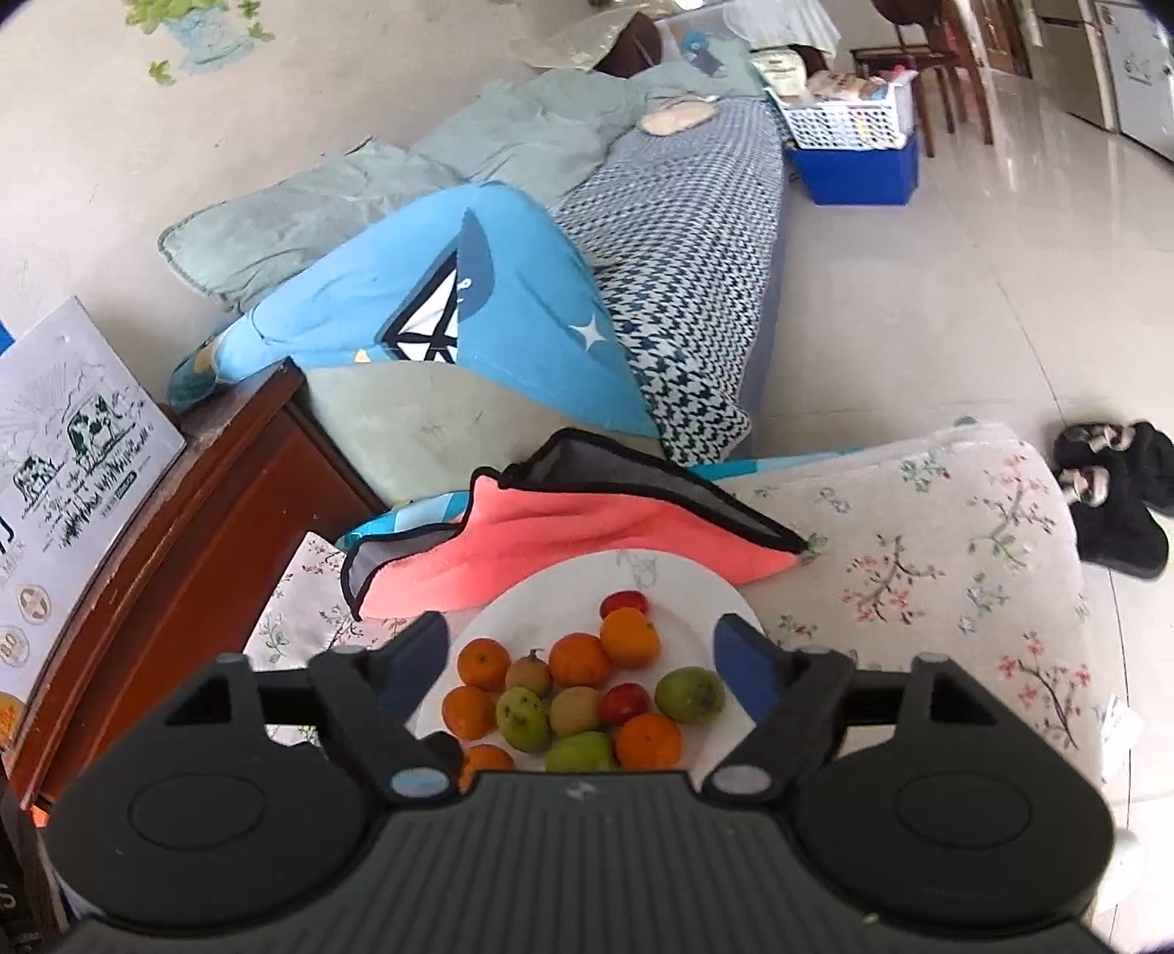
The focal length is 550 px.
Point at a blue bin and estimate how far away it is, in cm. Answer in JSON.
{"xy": [837, 177], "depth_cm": 131.0}
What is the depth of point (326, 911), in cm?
3.4
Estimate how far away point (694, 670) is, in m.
0.239
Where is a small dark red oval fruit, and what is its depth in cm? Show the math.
Pixel: (629, 597)
Opposite edges: (600, 606), (647, 600)
Apparent span = sqrt((647 - 600)**2 + (606 - 600)**2) = 47 px
Physical span ~ 2.6 cm
Distance = focal length * physical span / apparent span = 550 * 2.6 / 47 = 30.4 cm
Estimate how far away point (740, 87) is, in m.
1.281
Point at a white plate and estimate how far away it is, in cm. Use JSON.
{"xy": [552, 604], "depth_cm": 33.7}
